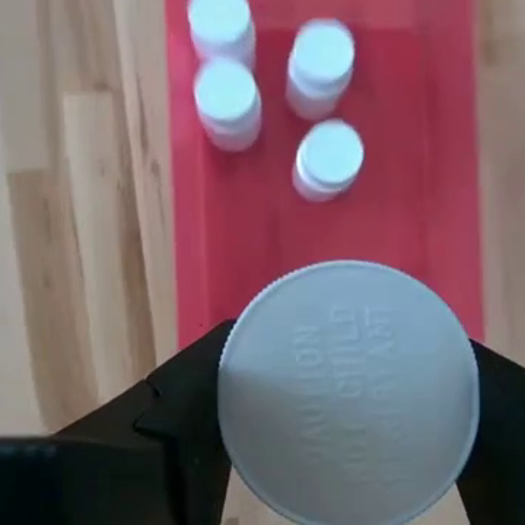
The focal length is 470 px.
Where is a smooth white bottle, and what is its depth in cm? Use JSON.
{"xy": [223, 31], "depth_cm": 27.3}
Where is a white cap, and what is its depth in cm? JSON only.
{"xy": [349, 366], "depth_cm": 8.0}
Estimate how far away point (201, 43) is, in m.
0.278
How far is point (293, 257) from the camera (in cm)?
34.7
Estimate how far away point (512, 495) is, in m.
0.073
